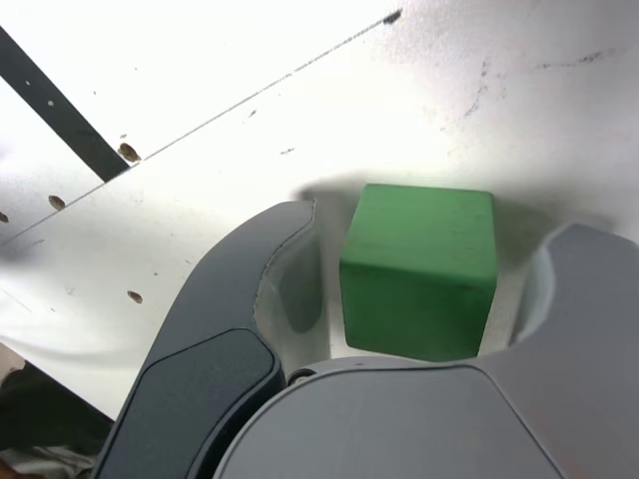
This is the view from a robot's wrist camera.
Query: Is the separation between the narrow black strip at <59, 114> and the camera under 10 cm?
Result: no
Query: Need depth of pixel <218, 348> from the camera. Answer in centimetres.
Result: 7.3
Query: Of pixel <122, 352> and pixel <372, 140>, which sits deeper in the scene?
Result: pixel <122, 352>
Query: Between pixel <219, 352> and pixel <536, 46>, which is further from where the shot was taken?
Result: pixel <536, 46>
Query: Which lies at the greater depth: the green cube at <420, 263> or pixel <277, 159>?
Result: pixel <277, 159>
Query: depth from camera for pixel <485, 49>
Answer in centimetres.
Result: 9.7
